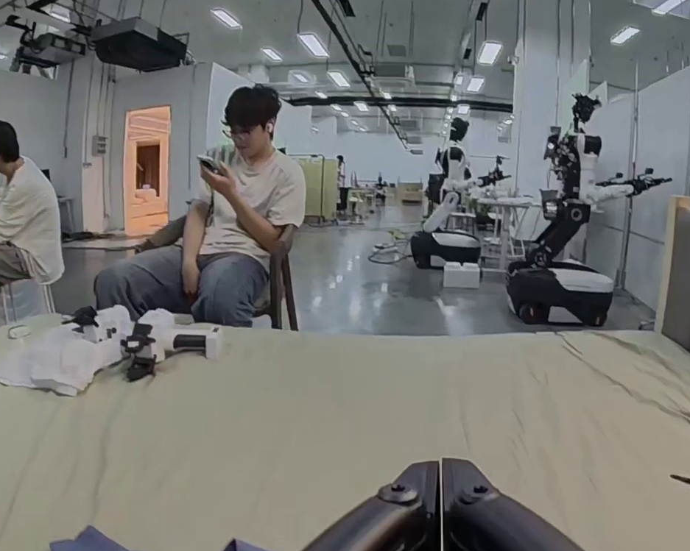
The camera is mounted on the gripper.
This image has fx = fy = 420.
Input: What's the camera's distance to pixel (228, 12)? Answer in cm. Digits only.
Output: 665
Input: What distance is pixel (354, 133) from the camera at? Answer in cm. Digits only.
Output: 777
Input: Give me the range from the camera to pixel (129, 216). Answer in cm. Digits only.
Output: 709
